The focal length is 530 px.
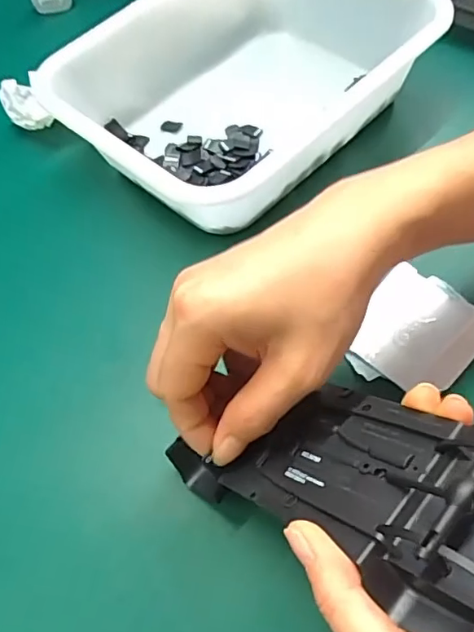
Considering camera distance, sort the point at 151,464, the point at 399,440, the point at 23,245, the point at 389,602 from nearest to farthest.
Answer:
the point at 389,602
the point at 399,440
the point at 151,464
the point at 23,245

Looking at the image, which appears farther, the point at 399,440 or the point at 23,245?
the point at 23,245

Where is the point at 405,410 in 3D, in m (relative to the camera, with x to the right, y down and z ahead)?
(0.070, 0.040, 0.212)

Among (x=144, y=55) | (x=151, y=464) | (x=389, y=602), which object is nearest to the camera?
(x=389, y=602)

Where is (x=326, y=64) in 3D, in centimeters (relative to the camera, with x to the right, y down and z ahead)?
(7.7, -20.8, 46.3)

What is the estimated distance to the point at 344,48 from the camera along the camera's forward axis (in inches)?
17.45

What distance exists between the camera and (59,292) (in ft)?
1.134

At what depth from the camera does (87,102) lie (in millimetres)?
388

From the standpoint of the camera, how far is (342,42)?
442 mm

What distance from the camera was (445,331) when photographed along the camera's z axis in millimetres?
302

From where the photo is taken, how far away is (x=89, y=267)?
351 mm

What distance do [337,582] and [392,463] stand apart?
1.99 inches

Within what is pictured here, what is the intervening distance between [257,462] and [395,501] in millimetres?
66

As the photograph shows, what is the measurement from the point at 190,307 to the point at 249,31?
1.175 feet

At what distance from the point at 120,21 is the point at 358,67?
0.605 ft

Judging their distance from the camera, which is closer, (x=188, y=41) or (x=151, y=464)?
(x=151, y=464)

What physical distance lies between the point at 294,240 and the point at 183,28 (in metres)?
0.307

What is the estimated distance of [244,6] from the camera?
1.503 ft

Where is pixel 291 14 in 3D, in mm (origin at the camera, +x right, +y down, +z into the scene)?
(47, -245, 460)

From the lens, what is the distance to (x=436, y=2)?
0.365 m

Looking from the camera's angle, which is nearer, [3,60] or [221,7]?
[221,7]

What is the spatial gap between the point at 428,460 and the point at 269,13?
0.413 meters

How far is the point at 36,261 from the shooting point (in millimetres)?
363
